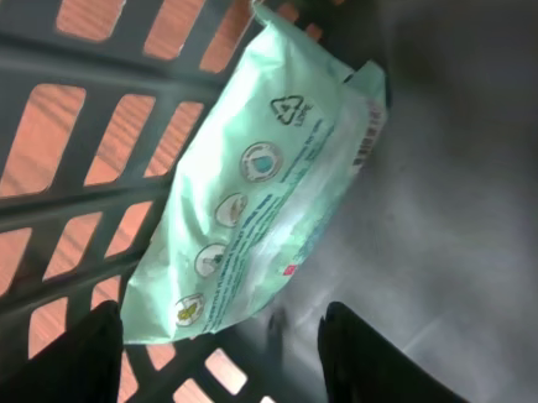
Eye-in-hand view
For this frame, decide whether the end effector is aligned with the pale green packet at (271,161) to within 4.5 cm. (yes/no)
Yes

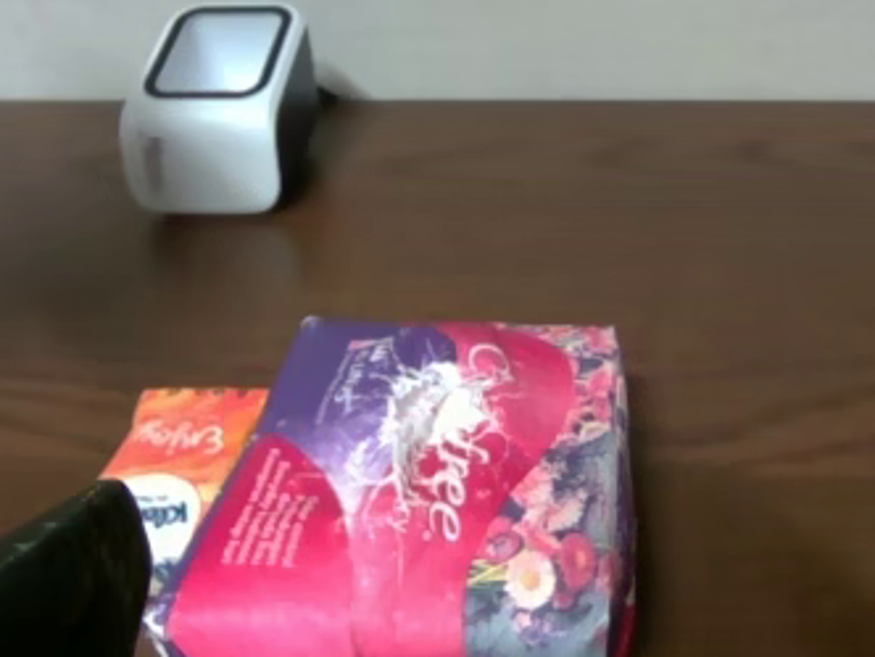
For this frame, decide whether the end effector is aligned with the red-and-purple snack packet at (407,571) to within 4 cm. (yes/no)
No

